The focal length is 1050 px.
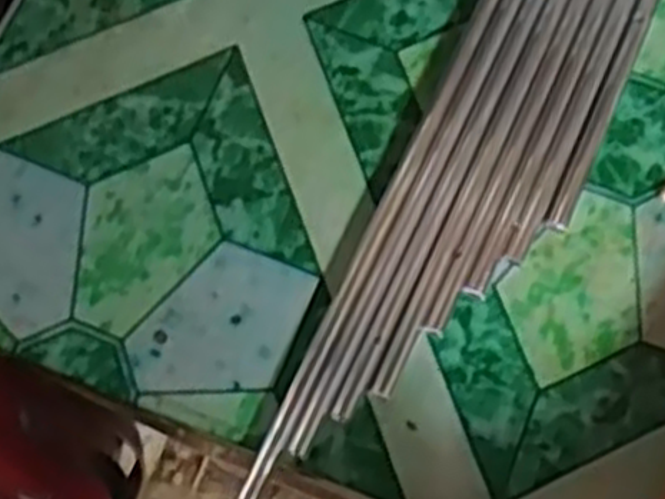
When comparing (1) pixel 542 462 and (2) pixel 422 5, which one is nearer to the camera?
(1) pixel 542 462

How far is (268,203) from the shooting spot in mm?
318

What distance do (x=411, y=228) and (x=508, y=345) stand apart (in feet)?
0.14

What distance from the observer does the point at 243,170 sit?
0.32 metres

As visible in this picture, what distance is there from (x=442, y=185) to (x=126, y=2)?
117mm

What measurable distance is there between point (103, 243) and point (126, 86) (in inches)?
1.99

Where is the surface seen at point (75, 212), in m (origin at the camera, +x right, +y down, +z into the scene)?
(-0.077, -0.011, 0.320)

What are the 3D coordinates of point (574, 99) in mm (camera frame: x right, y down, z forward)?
(74, -46, 318)

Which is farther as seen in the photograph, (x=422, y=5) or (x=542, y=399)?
(x=422, y=5)

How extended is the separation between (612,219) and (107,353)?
15.3cm

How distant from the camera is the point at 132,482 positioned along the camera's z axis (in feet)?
2.48

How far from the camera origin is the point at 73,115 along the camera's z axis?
1.073 feet

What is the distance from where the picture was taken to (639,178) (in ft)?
1.03

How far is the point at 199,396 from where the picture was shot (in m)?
0.30

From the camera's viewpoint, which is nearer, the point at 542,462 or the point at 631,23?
the point at 542,462

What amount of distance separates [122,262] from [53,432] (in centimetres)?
9.6

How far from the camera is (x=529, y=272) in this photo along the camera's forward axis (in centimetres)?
30.8

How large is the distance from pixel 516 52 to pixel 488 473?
0.417ft

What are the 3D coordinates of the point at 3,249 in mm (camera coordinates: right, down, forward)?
(-97, 0, 318)

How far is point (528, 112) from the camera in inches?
12.47

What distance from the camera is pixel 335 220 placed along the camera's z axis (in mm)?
315
